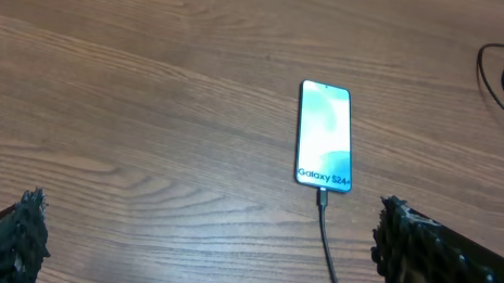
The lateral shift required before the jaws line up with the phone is 14.7 cm to the right.
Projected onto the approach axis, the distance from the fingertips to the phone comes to 32.4 cm.
